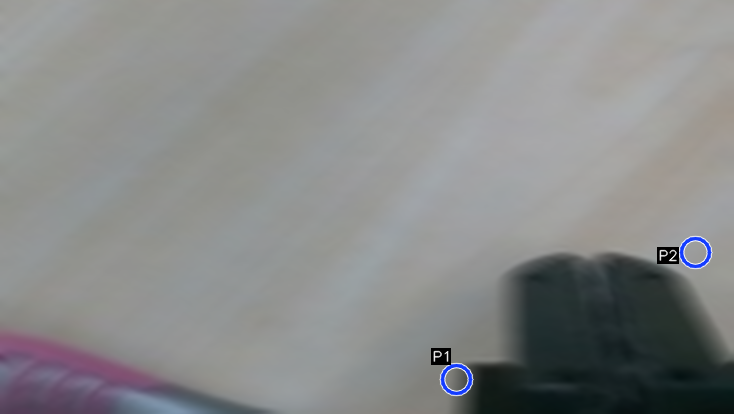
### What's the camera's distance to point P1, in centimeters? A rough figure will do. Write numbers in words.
Eleven centimetres

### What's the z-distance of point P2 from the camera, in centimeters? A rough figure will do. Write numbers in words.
Eleven centimetres

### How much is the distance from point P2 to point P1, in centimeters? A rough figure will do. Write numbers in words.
Four centimetres

